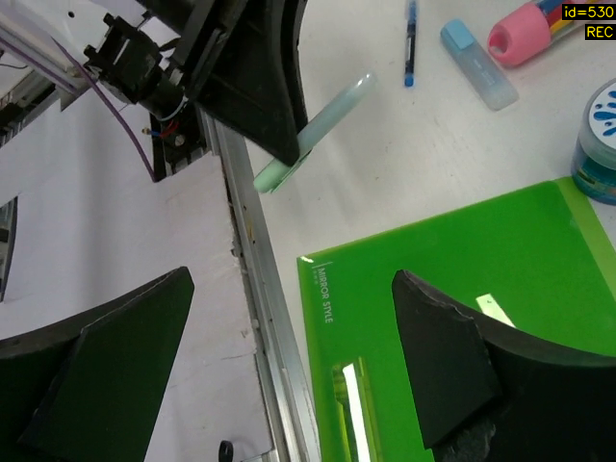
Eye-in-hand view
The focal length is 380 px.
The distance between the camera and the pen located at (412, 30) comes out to 41.5 centimeters.
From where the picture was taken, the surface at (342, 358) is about 32.9 centimeters away.
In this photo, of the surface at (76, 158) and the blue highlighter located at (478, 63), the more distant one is the surface at (76, 158).
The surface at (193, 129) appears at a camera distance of 55.6 centimeters.
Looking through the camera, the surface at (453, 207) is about 33.3 centimeters away.
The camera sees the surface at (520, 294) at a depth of 28.4 centimeters.
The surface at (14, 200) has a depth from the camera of 79.8 centimeters.
